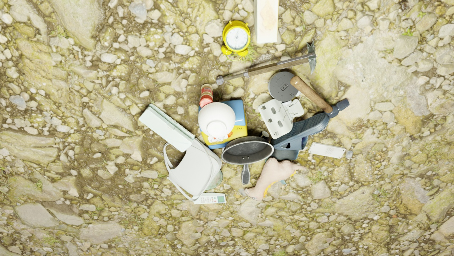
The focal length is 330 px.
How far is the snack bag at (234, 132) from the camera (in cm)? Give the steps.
Edges: (222, 101), (222, 147)
Actual span across the line of sight ≈ 16.2 cm
Apparent span = 147 - 101 = 46 px
Distance = focal length · actual span / apparent span = 330 · 16.2 / 46 = 116.2 cm
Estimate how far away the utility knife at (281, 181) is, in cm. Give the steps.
Edges: (265, 159), (284, 184)
Actual span across the line of sight ≈ 12.8 cm
Apparent span = √((284 - 265)² + (184 - 159)²) = 31 px
Distance = focal length · actual span / apparent span = 330 · 12.8 / 31 = 136.3 cm
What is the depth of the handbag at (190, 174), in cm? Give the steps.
Edges: (195, 138), (196, 203)
Actual span across the line of sight ≈ 24.3 cm
Apparent span = √((196 - 195)² + (203 - 138)²) = 65 px
Distance = focal length · actual span / apparent span = 330 · 24.3 / 65 = 123.4 cm
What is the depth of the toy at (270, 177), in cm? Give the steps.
Edges: (245, 194), (293, 163)
Actual span across the line of sight ≈ 23.0 cm
Apparent span = √((293 - 245)² + (194 - 163)²) = 57 px
Distance = focal length · actual span / apparent span = 330 · 23.0 / 57 = 133.2 cm
